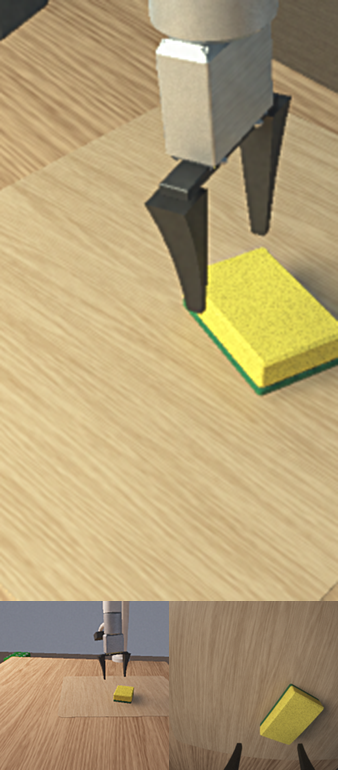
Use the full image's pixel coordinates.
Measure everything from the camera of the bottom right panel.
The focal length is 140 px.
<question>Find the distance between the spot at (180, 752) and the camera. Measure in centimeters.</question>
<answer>28.1cm</answer>
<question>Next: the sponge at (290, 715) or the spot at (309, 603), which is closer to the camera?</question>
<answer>the spot at (309, 603)</answer>
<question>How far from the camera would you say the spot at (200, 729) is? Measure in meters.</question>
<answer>0.235m</answer>
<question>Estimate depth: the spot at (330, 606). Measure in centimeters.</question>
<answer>13.4cm</answer>
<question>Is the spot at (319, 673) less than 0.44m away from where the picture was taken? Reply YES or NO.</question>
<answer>YES</answer>
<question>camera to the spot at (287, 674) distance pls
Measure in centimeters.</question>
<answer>18.0cm</answer>
